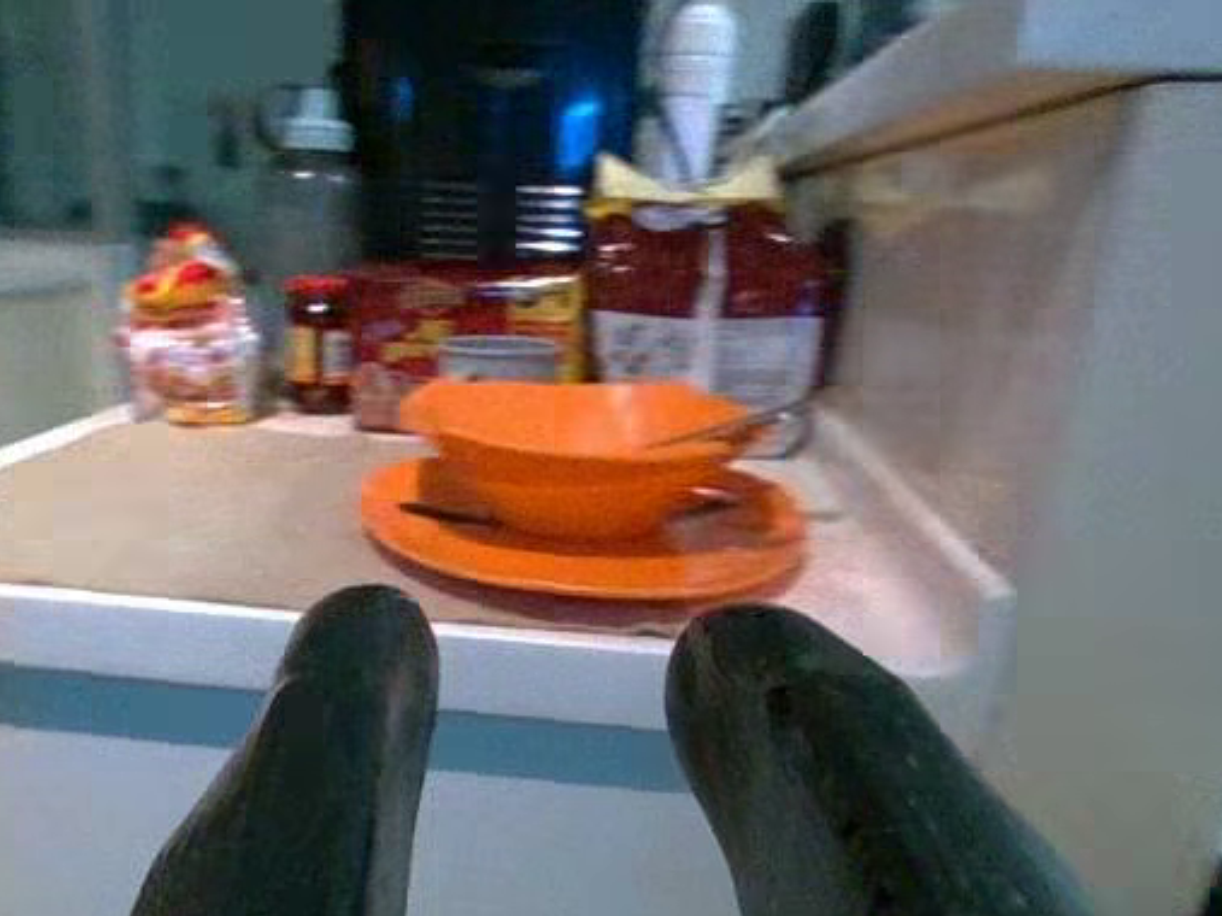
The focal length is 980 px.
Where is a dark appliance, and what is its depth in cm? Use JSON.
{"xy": [485, 107], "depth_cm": 83.8}
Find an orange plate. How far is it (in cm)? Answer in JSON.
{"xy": [731, 553], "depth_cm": 45.2}
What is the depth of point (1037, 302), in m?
0.346
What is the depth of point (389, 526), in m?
0.476
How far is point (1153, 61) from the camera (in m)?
0.285
